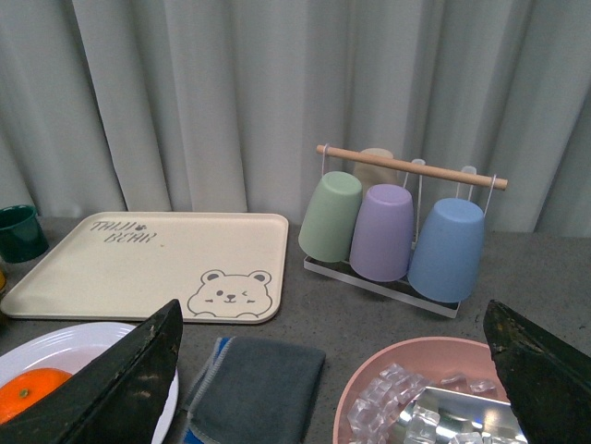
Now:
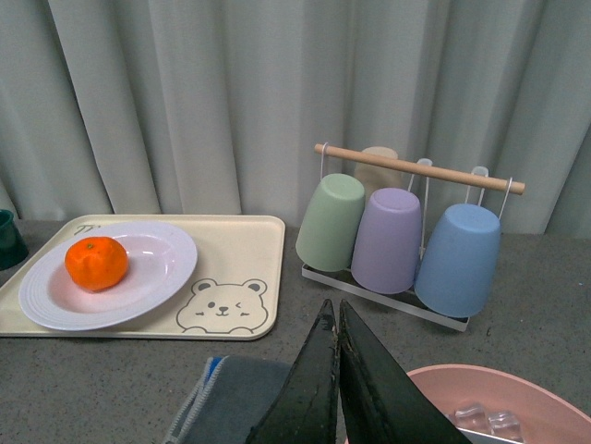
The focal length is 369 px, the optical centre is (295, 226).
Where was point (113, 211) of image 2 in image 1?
[126, 208]
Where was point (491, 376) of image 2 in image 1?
[471, 347]
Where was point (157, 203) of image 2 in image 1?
[168, 201]
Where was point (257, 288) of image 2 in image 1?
[262, 278]
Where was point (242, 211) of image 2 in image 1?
[248, 209]
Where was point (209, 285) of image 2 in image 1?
[217, 275]
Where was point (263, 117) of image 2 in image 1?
[269, 120]
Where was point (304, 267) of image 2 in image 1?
[306, 260]
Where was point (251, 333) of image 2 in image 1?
[257, 318]
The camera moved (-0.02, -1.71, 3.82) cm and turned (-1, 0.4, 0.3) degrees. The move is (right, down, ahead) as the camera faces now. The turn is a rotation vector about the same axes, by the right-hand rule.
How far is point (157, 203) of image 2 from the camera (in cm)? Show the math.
Match in image 1: (168, 201)
Lens distortion: small
Corrected for the turn = (168, 201) rotated by (1, -0.4, -0.3) degrees = (165, 195)
Shift in x = 165 − 157 = 8 px, too small to triangulate
Estimated depth ≈ 65.6 cm
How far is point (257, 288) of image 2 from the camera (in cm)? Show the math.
Match in image 1: (262, 278)
Lens distortion: small
Corrected for the turn = (262, 278) rotated by (1, -0.4, -0.3) degrees = (260, 272)
Shift in y = 272 − 288 = -16 px
Pixels from centre = 272 − 226 = 46 px
Depth = (focal length × move down − pixels from centre × move ahead) / shift = (369 × (-1.71) − 46 × 3.82) / (-16) = (-630.99 − 175.72) / (-16) = -806.71 / (-16) = 50.4 cm
